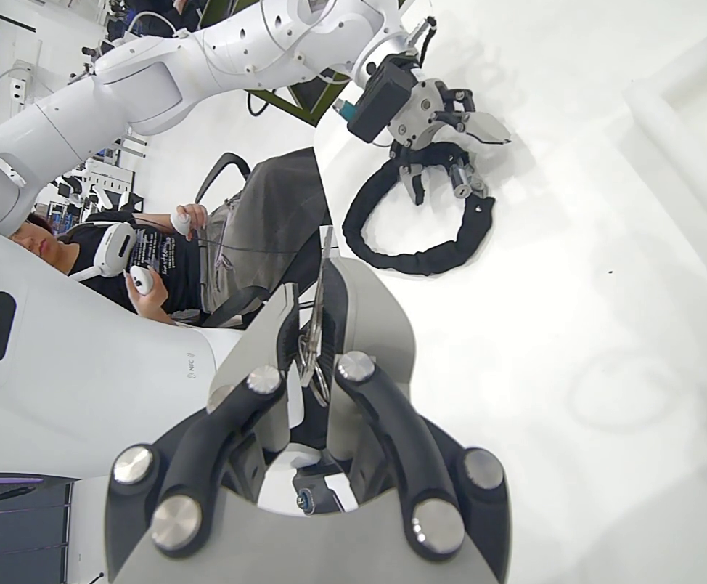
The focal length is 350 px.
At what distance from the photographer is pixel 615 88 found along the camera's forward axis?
332mm

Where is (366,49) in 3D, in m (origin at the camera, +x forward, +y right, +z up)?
(0.394, 0.014, 0.285)

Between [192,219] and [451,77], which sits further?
[192,219]

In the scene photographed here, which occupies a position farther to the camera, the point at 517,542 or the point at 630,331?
the point at 517,542

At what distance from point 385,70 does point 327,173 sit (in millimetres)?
360

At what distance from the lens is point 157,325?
47.4 cm

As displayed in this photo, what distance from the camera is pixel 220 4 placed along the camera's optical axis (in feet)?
3.15

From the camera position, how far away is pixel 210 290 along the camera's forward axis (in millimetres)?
992

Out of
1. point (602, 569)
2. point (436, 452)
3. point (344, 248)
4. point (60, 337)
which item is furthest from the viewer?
point (344, 248)

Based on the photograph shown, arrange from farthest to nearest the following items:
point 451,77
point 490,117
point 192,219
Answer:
point 192,219
point 451,77
point 490,117

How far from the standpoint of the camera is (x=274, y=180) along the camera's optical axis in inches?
31.49

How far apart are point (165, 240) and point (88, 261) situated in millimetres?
201

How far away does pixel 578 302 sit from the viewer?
33.5cm

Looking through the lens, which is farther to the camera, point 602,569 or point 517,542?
point 517,542

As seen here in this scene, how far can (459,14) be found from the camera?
19.00 inches

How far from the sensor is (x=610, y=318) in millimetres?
315

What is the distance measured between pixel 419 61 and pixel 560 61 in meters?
0.15

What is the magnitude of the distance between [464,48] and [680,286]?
0.40 m

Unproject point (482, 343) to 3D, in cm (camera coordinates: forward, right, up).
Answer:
(39.6, 14.1, -5.8)

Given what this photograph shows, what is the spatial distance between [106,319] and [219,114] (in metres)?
3.42

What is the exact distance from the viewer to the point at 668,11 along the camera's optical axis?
0.30 m

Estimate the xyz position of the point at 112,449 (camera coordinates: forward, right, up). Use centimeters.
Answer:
(35.0, -26.3, -17.4)

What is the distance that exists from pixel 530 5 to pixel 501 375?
440mm
